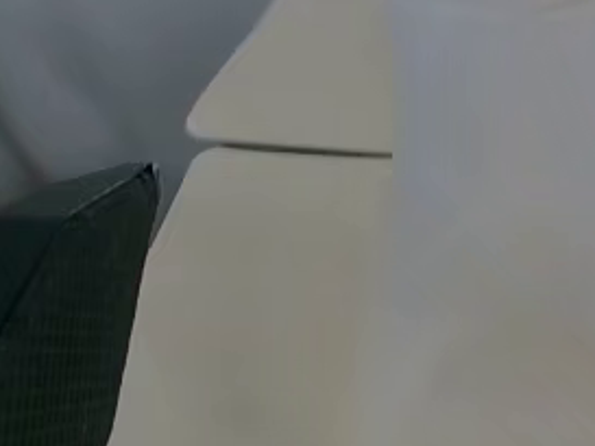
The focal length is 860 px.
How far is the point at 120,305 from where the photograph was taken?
0.090 meters

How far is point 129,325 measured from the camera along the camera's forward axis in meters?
0.094

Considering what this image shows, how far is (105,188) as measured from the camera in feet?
0.291

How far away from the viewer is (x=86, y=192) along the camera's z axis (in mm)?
86

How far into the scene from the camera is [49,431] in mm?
73
